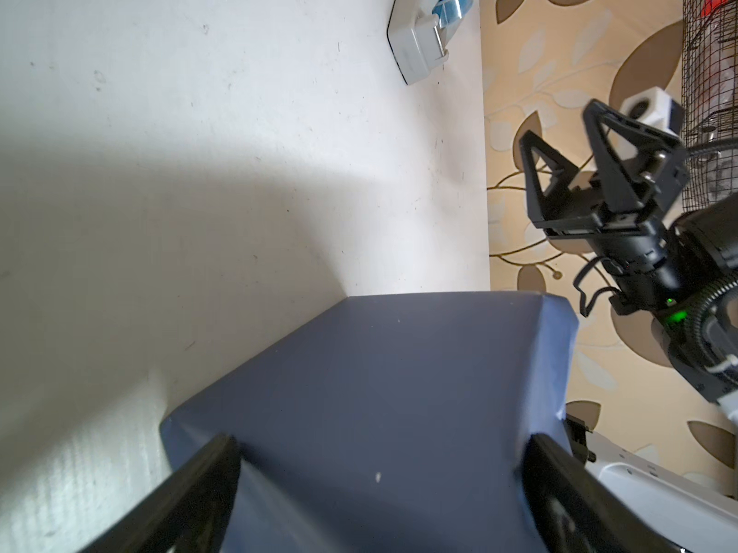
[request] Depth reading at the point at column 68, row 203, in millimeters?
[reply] 103 mm
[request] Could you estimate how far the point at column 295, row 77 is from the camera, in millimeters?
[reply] 184 mm
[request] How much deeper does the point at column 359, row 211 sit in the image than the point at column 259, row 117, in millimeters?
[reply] 76 mm
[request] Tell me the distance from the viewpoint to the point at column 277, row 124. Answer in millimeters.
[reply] 173 mm
